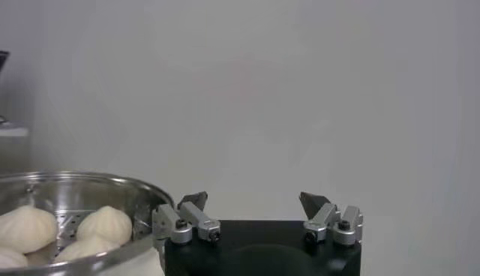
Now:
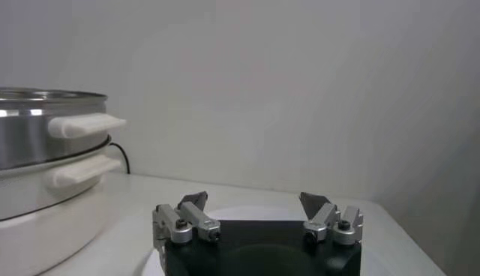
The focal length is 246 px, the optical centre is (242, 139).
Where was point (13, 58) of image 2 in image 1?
[126, 124]
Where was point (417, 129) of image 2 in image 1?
out of view
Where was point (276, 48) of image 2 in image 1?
[398, 166]
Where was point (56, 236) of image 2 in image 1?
out of view
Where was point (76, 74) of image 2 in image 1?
[168, 148]
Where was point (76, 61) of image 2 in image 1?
[171, 136]
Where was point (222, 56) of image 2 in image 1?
[321, 162]
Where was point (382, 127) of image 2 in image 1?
out of view
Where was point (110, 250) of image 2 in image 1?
out of view
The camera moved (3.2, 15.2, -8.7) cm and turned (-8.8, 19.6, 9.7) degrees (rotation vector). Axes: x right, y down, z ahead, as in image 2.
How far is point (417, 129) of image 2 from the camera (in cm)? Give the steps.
Match in image 1: out of view, so can't triangulate
Depth ≈ 55.0 cm
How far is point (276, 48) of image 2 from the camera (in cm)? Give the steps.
Match in image 1: (398, 166)
Lens distortion: small
Without the rotation = (398, 166) rotated by (8.8, -19.6, -9.7) degrees = (297, 110)
Disparity in y = 110 - 48 = 62 px
Pixels from centre = 110 - 139 = -29 px
Depth = (focal length * move down - pixels from centre * move ahead) / disparity = (246 * 15.2 - (-29) * (-8.7)) / 62 = (3739.2 - 252.3) / 62 = 3486.9 / 62 = 56.2 cm
